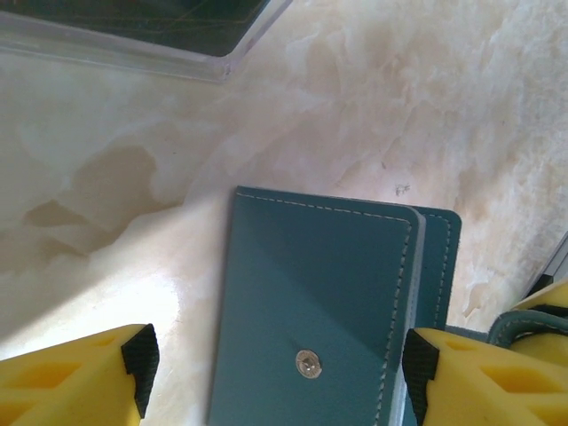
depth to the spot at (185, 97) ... 12 centimeters.
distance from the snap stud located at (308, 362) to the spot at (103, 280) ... 7 centimeters.
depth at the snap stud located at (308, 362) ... 11 centimeters.
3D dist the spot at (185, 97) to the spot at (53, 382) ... 9 centimeters.
